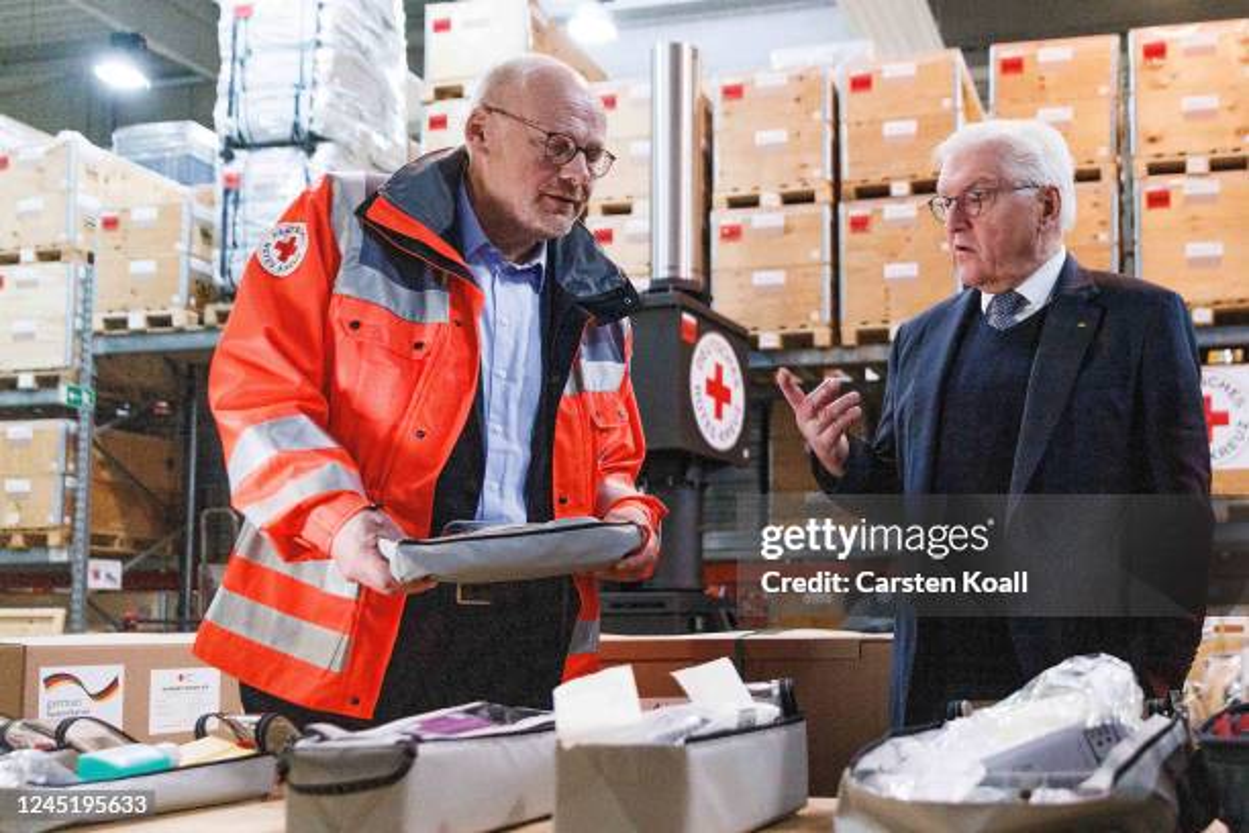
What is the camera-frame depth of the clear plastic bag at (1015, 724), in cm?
89.0
